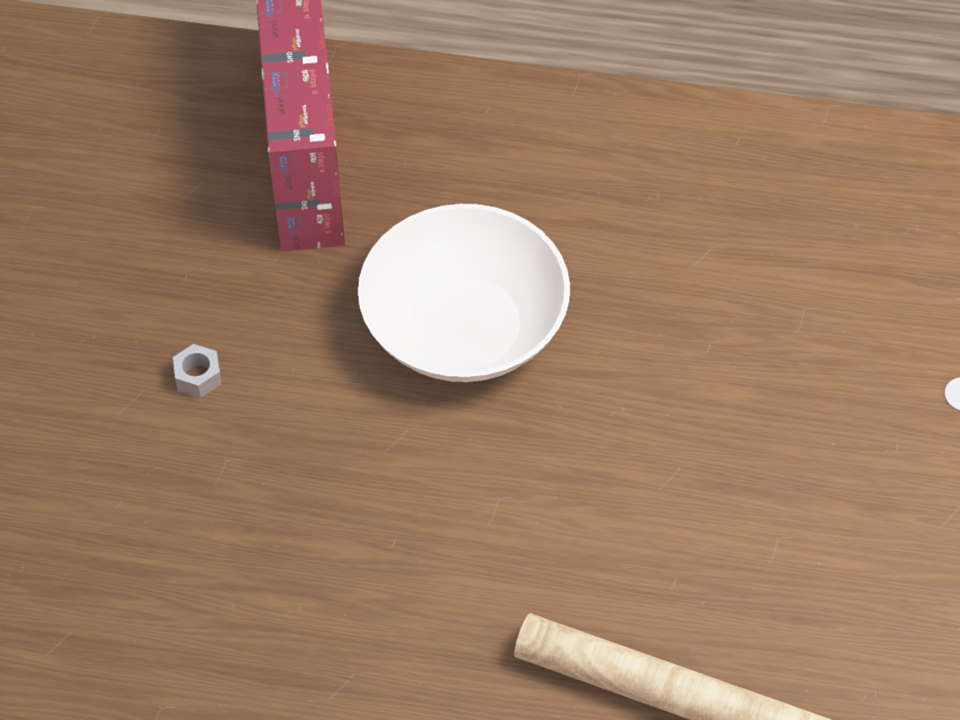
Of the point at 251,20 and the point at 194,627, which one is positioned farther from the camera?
the point at 251,20

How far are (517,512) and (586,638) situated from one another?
102 mm

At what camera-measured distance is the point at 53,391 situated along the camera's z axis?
4.744ft

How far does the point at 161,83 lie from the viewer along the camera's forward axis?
1576mm

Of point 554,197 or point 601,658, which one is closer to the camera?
point 601,658

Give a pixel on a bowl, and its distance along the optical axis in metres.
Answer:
(464, 292), 1.478 metres

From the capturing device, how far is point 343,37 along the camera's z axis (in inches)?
96.71

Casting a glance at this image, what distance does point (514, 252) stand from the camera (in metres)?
1.474

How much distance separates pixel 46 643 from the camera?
1354mm

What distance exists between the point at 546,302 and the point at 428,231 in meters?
0.084

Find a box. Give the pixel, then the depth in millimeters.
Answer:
(300, 124), 1429 millimeters

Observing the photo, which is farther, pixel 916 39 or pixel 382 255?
pixel 916 39

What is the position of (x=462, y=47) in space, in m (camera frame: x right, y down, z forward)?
(-0.017, -0.311, 2.447)

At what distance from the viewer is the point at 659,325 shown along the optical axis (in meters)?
1.468

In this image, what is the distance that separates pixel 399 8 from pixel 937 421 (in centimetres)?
117.2

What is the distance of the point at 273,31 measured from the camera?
1.469 metres

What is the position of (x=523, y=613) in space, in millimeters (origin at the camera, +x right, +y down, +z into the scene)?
(24, 140, 1361)

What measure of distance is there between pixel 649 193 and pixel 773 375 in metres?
0.151

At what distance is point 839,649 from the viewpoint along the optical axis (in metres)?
1.347
